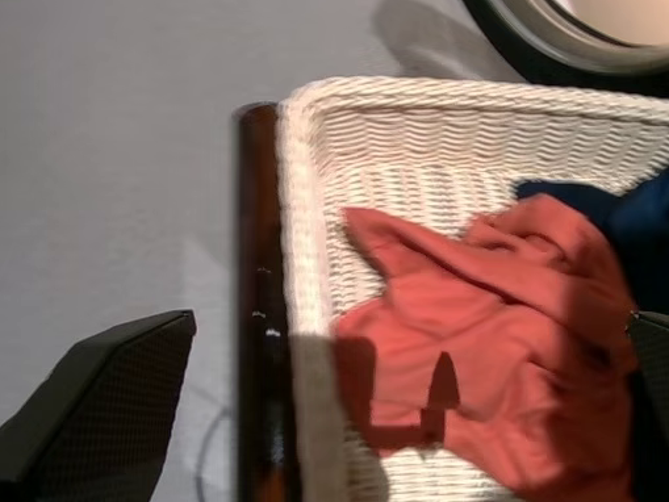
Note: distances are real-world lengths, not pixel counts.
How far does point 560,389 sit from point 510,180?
14.5 centimetres

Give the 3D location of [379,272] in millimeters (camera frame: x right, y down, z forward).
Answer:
(27, 13, 309)

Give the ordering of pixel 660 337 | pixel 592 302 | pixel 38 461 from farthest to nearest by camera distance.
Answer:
pixel 592 302
pixel 660 337
pixel 38 461

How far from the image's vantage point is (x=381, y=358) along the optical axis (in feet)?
0.899

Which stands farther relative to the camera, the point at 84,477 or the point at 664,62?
the point at 664,62

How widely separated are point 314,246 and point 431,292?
0.069 metres

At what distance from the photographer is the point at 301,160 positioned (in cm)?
29.6

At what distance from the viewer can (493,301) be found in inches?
11.07

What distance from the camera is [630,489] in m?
0.269

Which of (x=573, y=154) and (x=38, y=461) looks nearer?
(x=38, y=461)

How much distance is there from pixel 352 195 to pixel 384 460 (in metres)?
0.160

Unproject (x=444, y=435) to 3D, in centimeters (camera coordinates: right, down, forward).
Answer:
(6.0, 10.0, 27.2)

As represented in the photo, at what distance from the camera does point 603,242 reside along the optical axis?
0.291 m

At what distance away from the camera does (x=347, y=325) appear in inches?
11.22

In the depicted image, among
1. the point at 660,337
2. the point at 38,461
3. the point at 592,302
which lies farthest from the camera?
the point at 592,302

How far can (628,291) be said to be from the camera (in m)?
0.291

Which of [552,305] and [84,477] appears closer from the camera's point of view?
[84,477]

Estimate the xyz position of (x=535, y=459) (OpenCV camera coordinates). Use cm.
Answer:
(11.0, 11.4, 27.0)

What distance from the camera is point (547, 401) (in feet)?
0.887

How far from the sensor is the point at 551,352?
26.9cm

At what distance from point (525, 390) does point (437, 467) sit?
0.210 feet
